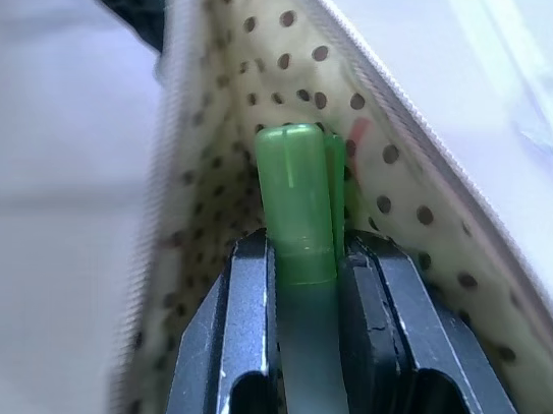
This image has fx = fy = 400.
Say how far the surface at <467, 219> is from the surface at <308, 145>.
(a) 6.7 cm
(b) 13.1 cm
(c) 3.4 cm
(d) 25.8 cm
(c)
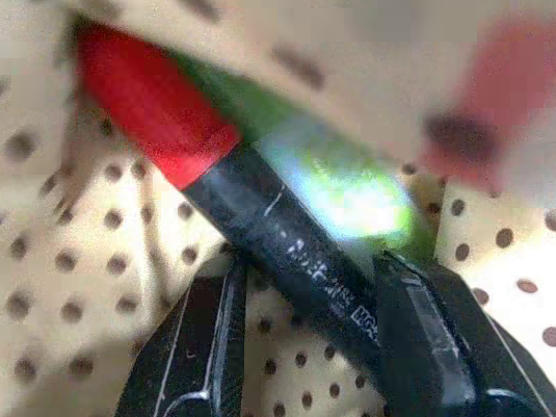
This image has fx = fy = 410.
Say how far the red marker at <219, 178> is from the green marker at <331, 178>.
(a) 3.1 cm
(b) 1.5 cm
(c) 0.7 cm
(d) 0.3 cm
(a)
